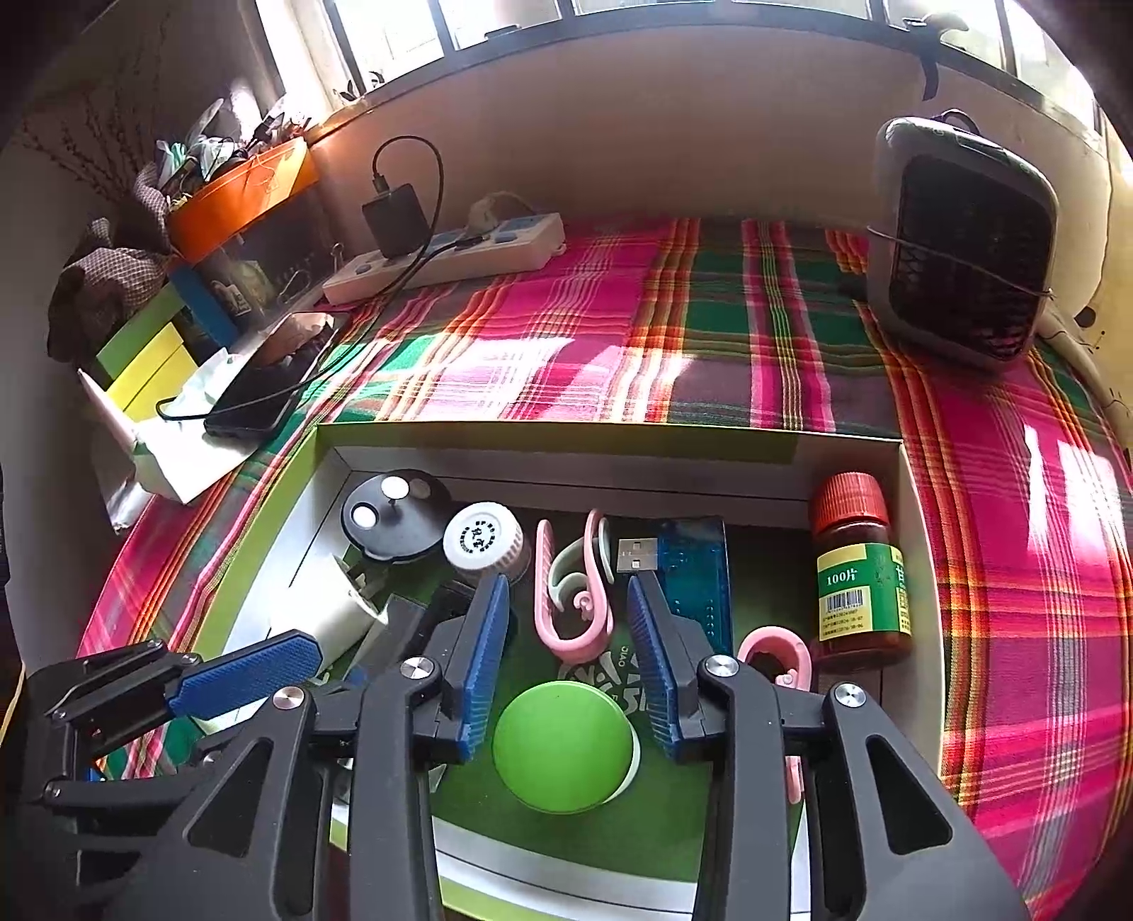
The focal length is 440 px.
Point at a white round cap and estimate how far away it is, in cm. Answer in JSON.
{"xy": [481, 542], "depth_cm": 14.3}
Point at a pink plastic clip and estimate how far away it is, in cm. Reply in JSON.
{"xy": [772, 641], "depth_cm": 10.2}
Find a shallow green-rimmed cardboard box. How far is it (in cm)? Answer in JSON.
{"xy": [757, 477], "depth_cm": 13.7}
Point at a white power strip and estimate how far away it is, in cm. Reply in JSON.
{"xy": [521, 244], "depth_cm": 30.8}
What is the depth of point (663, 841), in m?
0.088
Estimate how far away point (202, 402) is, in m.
0.256
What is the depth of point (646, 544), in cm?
13.6
